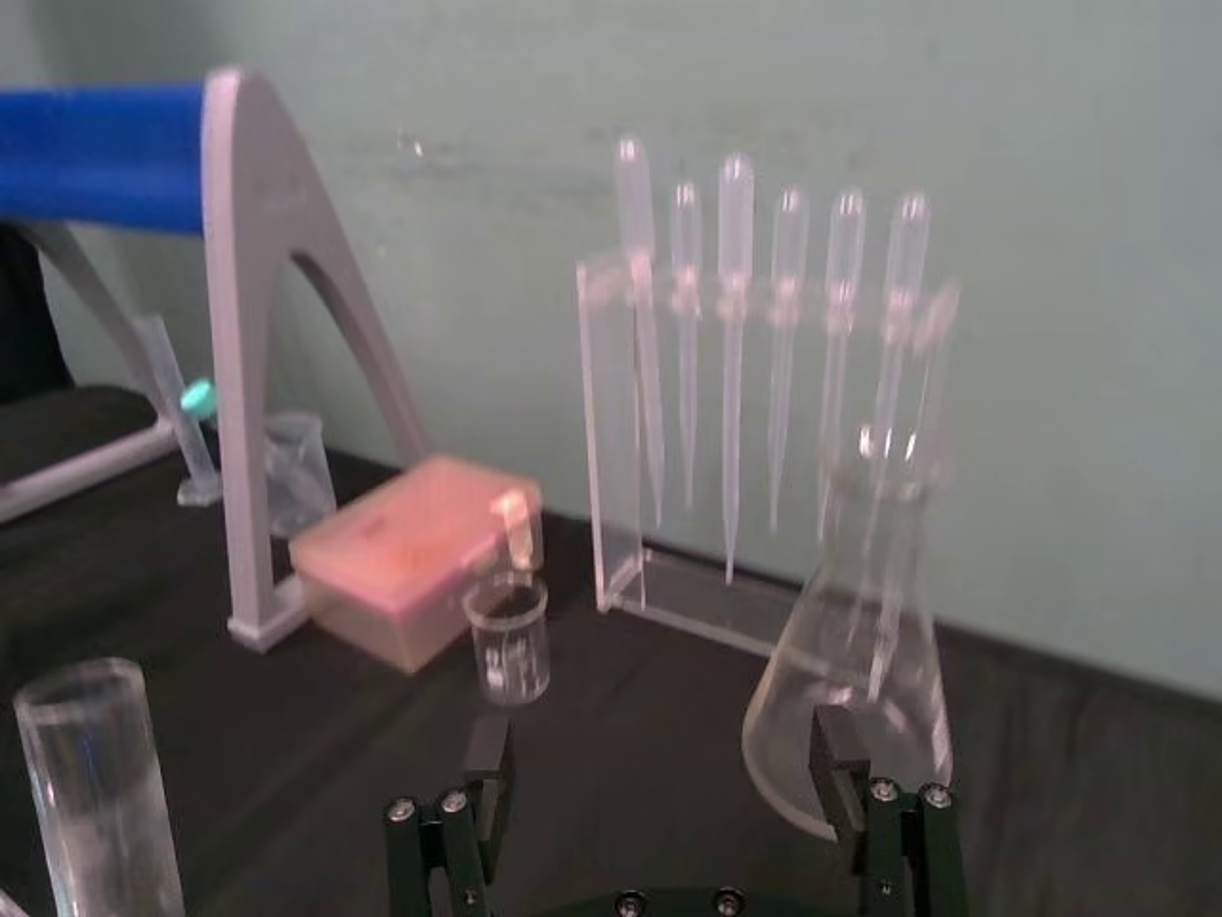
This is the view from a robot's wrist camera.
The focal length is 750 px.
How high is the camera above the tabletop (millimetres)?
275

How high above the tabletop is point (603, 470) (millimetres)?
83

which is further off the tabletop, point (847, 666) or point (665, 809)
point (847, 666)

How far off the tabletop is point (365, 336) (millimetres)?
137

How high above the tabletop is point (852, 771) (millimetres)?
151

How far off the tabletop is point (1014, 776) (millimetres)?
0

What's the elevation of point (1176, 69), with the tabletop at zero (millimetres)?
246

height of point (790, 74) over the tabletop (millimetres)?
249

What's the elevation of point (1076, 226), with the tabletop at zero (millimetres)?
153

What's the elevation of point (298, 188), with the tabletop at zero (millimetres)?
221

